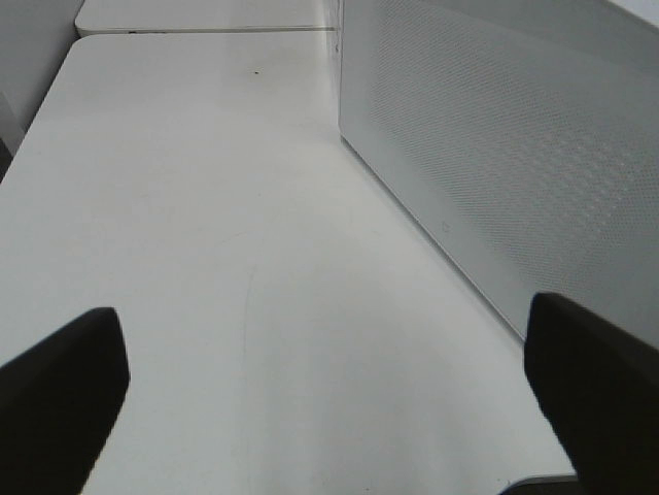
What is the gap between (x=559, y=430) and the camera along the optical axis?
0.110m

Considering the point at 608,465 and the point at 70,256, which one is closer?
the point at 608,465

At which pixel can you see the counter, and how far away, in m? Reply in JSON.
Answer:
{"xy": [205, 205], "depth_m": 0.499}

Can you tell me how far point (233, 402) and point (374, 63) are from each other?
0.980ft

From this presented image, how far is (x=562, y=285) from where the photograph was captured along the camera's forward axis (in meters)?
0.333

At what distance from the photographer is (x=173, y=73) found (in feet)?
2.125

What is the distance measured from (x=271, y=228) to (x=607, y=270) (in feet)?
0.931

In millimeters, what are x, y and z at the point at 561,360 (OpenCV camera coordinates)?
(49, 28, 107)

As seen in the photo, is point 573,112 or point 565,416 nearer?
point 565,416

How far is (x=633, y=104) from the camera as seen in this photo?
245mm

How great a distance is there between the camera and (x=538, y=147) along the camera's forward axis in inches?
12.21

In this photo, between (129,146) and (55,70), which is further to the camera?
(55,70)

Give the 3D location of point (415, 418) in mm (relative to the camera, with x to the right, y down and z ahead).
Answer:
(63, 137, 364)

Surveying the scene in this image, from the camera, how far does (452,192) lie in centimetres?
40.8

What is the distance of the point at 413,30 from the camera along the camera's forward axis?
1.238ft

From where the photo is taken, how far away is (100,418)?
0.109 meters

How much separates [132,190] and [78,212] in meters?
0.053

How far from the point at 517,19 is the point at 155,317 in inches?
13.29
